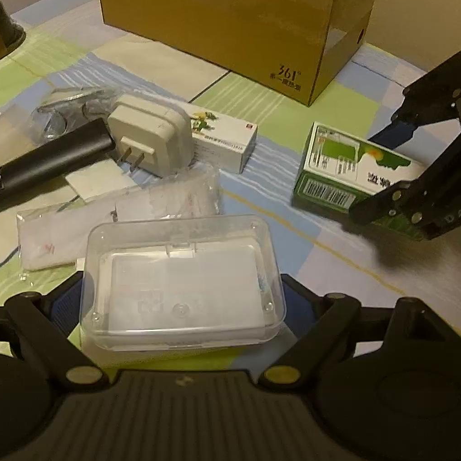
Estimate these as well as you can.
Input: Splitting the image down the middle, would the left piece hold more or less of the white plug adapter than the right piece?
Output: more
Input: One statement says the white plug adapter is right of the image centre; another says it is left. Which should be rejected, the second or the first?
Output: the first
